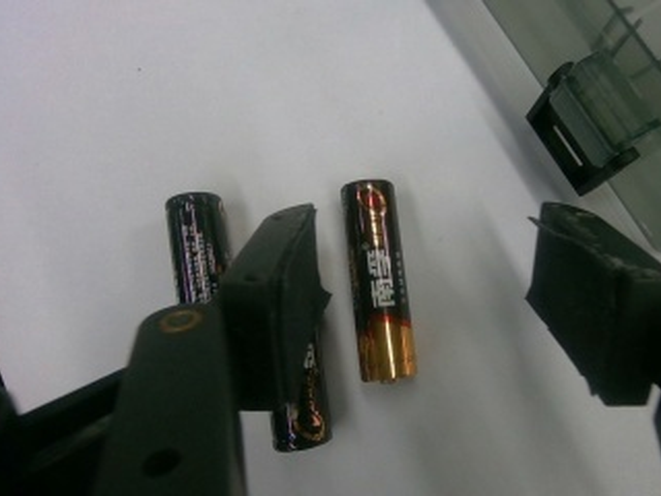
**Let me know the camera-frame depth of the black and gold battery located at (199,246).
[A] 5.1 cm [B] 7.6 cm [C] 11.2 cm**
C

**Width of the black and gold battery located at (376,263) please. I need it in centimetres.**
1.3 cm

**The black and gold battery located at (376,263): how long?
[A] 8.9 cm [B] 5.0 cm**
B

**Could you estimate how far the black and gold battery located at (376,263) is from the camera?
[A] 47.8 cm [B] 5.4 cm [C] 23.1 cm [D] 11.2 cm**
D

